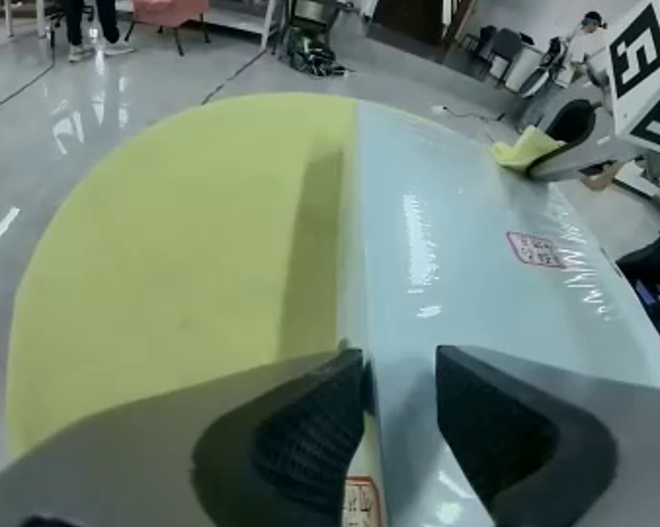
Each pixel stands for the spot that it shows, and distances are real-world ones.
Operator: Based on this photo, what's the distance between the spot at (x=616, y=239) and the spot at (x=151, y=219)?
Robot: 306.5 centimeters
Operator: Which has the larger depth value, the spot at (x=122, y=194) or the spot at (x=616, y=239)?
Robot: The spot at (x=616, y=239)
Operator: Is the spot at (x=475, y=211) farther from the camera than the spot at (x=151, y=219)?
Robot: Nope
Operator: For this image, determine the depth of the spot at (x=633, y=61).
Robot: 9.3 centimeters
Operator: How far is the spot at (x=633, y=61) to the spot at (x=305, y=221)?
Robot: 25.9 centimeters
Operator: Looking at this photo, what's the depth of the spot at (x=647, y=200)?
Robot: 288.4 centimeters
